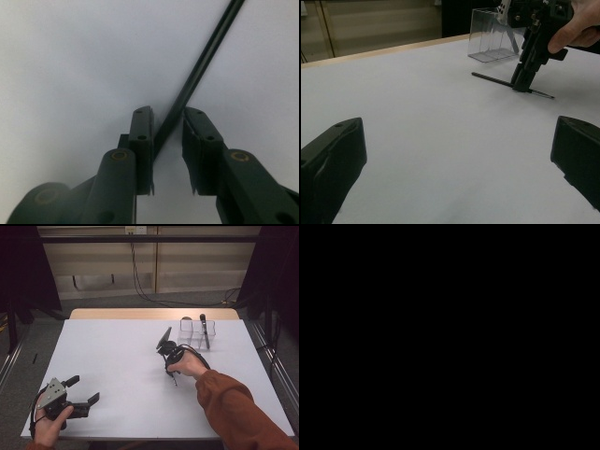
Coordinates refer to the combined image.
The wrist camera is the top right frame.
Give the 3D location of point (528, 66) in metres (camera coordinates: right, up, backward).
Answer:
(0.119, 0.071, -0.318)

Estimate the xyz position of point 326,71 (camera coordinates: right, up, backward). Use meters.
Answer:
(-0.227, 0.075, -0.357)

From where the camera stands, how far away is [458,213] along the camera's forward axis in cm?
16.8

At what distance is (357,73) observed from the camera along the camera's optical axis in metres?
0.36

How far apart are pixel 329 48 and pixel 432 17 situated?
34.99 inches

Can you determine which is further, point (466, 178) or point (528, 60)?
point (528, 60)

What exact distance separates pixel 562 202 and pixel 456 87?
222mm

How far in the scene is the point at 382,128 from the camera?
0.25 m

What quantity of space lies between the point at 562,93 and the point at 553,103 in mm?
43

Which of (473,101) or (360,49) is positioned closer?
(473,101)

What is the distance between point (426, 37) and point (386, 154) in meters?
1.77

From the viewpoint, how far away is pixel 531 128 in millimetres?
272

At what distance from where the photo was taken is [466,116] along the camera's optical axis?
281 millimetres

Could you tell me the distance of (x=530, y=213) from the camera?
174mm

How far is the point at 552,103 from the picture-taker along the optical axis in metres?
0.33

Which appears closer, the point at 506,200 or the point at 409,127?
the point at 506,200

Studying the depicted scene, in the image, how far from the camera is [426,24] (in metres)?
1.76
